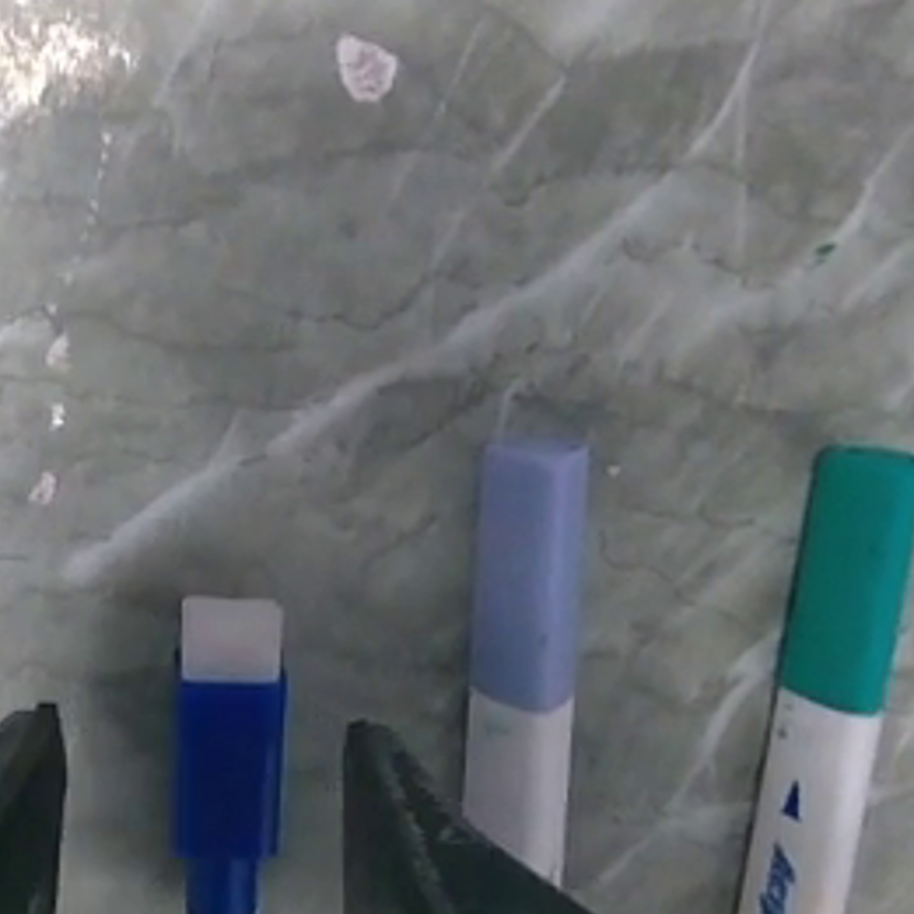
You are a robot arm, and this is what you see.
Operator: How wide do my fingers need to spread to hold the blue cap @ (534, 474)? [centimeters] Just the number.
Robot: 1.2
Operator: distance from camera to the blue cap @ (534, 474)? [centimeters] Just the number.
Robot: 15.6
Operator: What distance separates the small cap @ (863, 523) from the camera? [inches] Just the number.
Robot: 6.3
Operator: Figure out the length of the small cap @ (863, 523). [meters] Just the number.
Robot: 0.031
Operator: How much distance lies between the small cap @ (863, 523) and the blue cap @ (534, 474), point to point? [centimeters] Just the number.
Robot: 4.0
